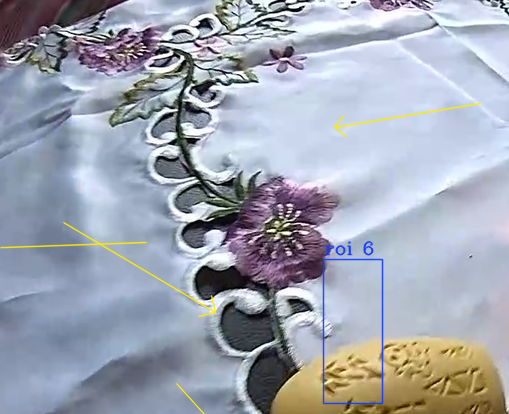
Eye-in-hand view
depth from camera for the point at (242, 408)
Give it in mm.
146
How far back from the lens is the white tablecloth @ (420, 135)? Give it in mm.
243
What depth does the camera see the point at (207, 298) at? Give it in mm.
178
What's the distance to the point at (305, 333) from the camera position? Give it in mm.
165
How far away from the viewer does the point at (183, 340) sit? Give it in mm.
165
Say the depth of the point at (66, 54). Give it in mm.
329
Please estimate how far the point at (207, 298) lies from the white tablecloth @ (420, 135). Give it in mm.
150
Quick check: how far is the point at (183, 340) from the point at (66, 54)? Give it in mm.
269
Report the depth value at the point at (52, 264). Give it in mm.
195
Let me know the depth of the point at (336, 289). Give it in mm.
178
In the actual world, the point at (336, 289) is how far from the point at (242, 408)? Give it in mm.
62
